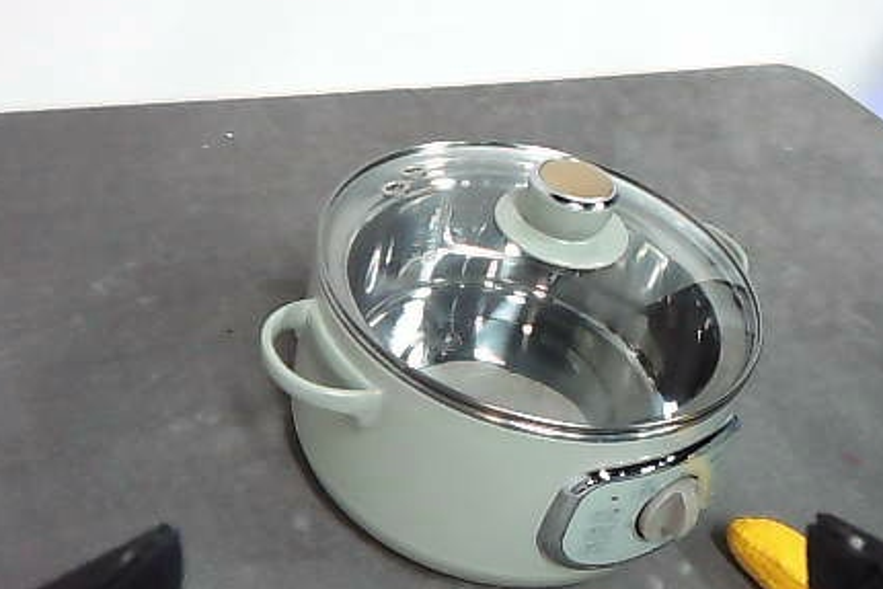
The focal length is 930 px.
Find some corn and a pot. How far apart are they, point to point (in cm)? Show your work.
Corn: at (771, 563), depth: about 52.7 cm
Pot: at (438, 466), depth: about 43.0 cm
Difference across the image: about 19.3 cm
Depth difference = 52.7 - 43.0 = 9.7 cm
Straight-line distance = sqrt(difference across the image^2 + depth difference^2) = sqrt(19.3^2 + 9.7^2) = 21.6 cm
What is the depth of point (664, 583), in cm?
53.0
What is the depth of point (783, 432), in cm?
64.7
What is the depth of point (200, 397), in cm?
55.7
